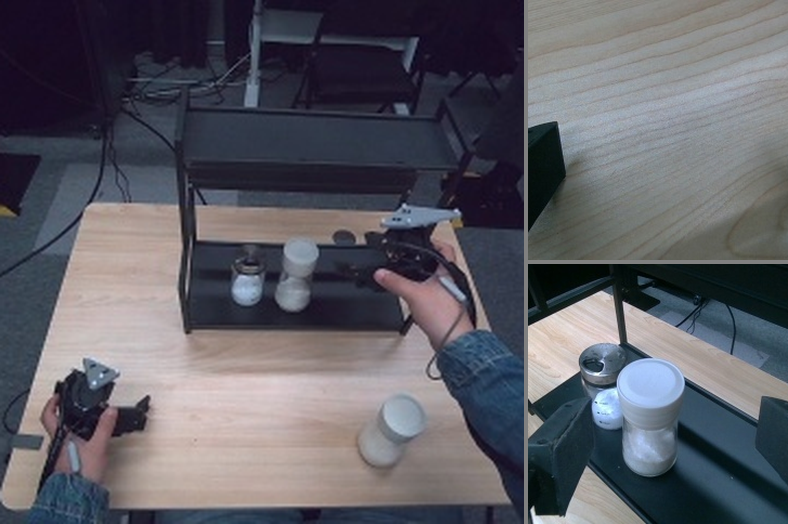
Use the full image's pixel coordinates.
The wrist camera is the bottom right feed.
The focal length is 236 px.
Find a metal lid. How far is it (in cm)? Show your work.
Position in the image: (601, 374)
Edges: (579, 364), (625, 364)
Size in pixels = 625 - 579 = 46 px
Real size ≈ 4.9 cm
Depth = focal length × real size / size in pixels = 236 × 4.9 / 46 = 25.1 cm
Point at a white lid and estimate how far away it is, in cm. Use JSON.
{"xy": [651, 416], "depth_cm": 18.6}
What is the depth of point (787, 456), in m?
0.081
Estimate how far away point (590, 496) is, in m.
0.283
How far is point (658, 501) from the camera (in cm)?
26.5
